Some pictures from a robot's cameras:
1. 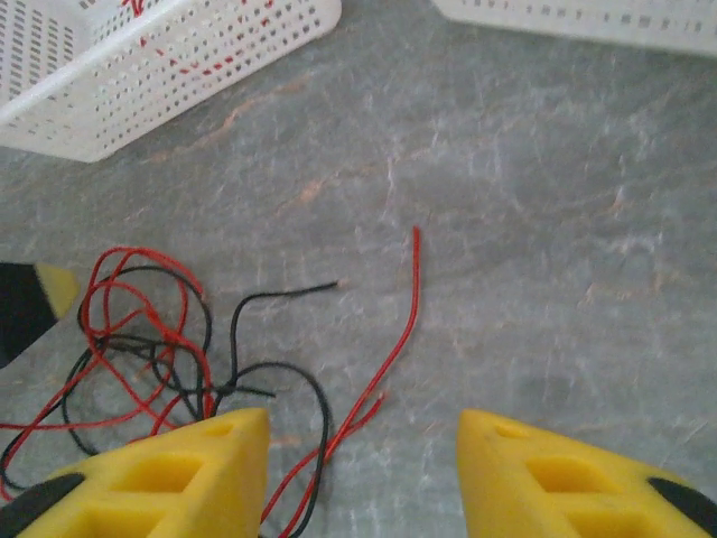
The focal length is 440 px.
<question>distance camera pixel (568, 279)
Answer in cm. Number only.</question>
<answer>23.7</answer>
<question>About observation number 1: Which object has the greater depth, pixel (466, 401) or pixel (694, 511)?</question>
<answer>pixel (466, 401)</answer>
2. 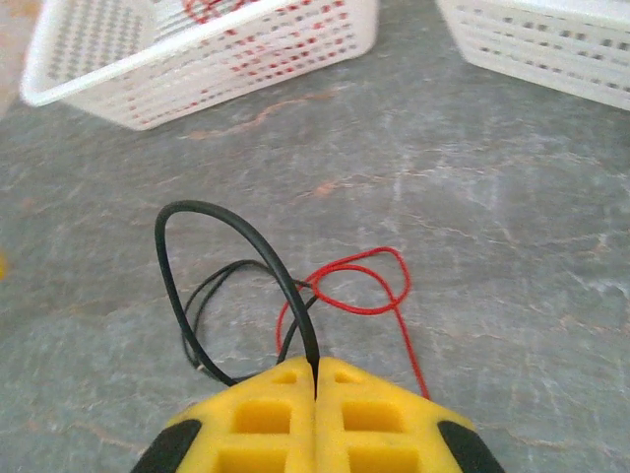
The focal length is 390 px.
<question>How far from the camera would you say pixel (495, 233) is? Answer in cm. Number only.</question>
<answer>26.0</answer>
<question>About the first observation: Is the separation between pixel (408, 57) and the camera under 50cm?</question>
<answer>yes</answer>
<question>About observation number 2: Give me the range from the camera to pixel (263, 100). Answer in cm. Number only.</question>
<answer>38.3</answer>
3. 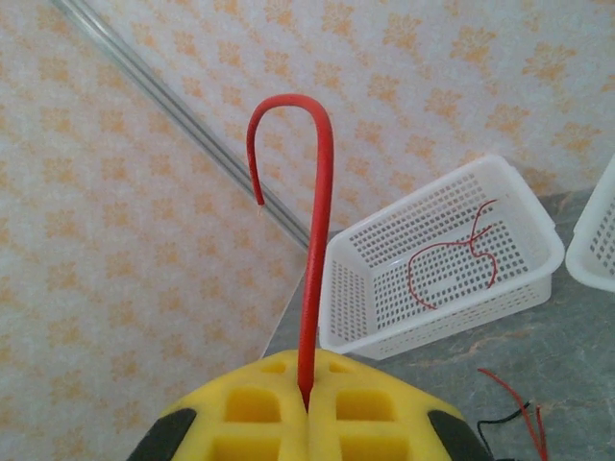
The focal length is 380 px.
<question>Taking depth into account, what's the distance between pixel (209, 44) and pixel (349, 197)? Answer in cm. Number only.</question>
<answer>40.9</answer>
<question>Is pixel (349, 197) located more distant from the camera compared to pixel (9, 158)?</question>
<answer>yes</answer>
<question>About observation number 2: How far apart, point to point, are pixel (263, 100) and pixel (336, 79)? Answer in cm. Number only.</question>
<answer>7.6</answer>
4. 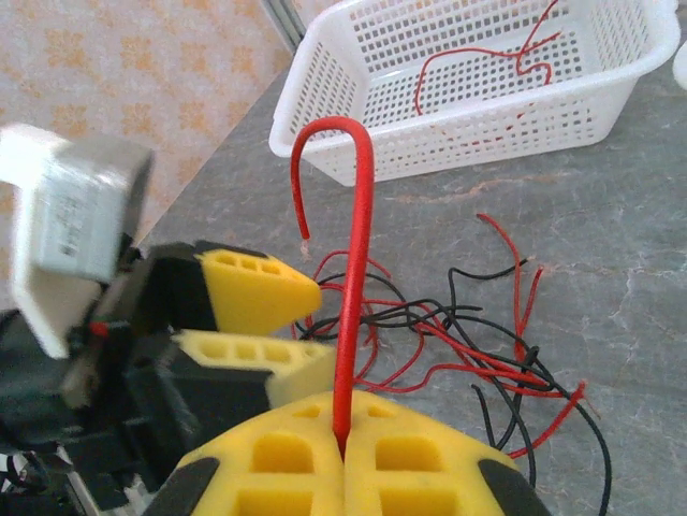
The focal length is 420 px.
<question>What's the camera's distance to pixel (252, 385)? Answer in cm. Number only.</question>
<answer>14.2</answer>
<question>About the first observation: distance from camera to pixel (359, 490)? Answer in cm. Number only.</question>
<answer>24.8</answer>
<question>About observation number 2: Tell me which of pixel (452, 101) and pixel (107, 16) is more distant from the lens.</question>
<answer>pixel (107, 16)</answer>
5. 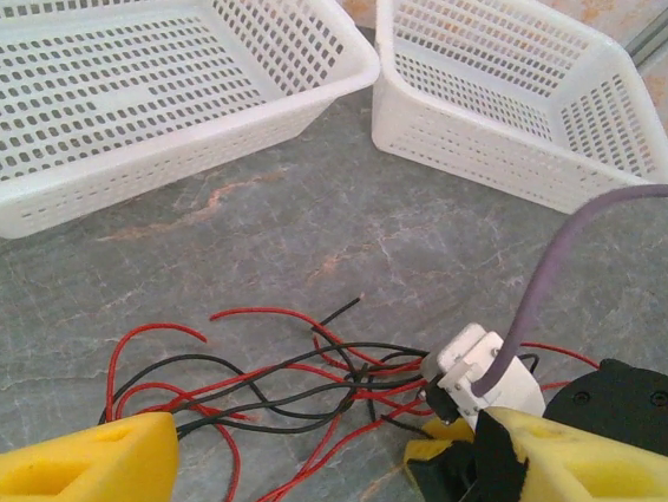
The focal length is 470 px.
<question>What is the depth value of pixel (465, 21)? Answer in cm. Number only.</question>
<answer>58.6</answer>
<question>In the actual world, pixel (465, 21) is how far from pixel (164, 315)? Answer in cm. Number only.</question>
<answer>50.8</answer>
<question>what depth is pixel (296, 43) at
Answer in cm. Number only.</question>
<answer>43.9</answer>
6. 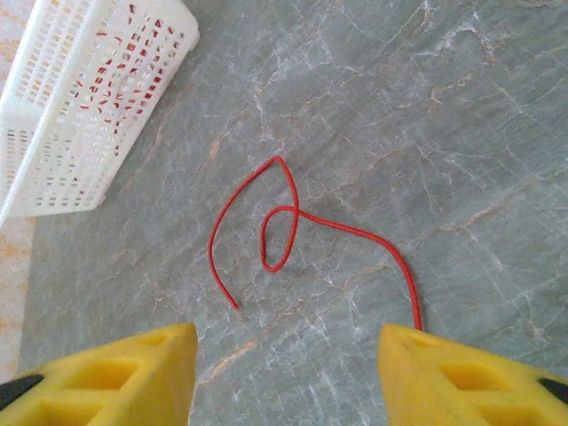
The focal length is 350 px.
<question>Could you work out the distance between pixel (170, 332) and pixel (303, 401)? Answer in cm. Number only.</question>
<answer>15.3</answer>
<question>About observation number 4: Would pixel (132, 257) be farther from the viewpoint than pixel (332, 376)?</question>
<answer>yes</answer>
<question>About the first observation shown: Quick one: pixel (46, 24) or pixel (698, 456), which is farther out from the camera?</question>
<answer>pixel (46, 24)</answer>
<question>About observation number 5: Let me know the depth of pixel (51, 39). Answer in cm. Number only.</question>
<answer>40.3</answer>
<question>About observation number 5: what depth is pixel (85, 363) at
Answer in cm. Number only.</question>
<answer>29.5</answer>
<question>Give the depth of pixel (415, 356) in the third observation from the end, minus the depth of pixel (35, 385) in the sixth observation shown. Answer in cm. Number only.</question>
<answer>29.3</answer>
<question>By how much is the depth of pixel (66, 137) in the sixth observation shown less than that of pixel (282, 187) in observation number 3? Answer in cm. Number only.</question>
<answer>57.5</answer>
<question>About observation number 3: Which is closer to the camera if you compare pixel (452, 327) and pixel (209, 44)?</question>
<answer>pixel (452, 327)</answer>
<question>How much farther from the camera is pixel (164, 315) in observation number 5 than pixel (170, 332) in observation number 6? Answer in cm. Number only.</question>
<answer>24.8</answer>
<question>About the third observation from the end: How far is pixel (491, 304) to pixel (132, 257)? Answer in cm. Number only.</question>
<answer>27.2</answer>
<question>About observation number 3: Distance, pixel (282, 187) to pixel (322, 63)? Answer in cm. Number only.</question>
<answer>36.7</answer>
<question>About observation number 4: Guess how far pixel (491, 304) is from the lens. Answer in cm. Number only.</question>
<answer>35.1</answer>
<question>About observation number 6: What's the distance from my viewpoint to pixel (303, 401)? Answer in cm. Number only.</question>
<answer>20.5</answer>
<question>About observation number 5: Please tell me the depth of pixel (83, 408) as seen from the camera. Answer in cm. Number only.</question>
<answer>28.2</answer>
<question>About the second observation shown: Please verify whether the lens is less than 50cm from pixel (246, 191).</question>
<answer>yes</answer>
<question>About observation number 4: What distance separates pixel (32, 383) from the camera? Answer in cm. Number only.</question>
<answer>14.5</answer>
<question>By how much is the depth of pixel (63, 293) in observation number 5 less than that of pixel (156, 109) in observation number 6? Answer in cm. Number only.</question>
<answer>8.8</answer>
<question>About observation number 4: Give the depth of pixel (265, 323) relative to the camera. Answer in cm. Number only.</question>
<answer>22.3</answer>
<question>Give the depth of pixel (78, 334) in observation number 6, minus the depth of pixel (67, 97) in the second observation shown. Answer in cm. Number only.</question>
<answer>10.5</answer>
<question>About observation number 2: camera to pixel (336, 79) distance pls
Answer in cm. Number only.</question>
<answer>36.0</answer>
